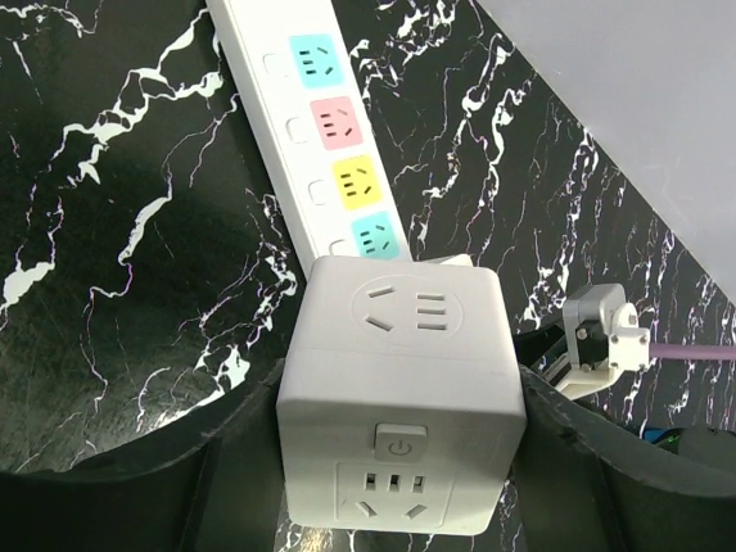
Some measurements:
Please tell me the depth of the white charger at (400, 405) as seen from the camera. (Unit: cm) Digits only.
11.4
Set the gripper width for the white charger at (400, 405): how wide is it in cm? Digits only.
5.7
